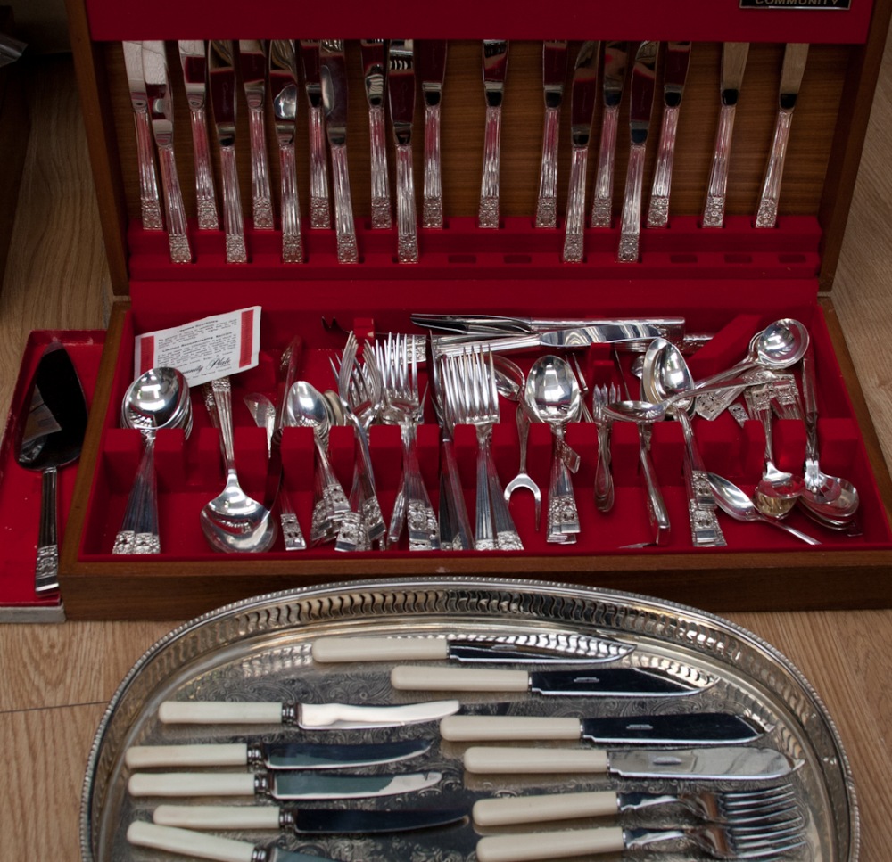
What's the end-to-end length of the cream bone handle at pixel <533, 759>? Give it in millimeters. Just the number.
91
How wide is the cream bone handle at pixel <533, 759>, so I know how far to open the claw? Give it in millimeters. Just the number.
15
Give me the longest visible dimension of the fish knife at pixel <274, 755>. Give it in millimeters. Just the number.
193
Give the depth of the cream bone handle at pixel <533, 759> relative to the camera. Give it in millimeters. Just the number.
1118
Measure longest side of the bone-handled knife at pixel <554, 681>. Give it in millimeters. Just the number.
213
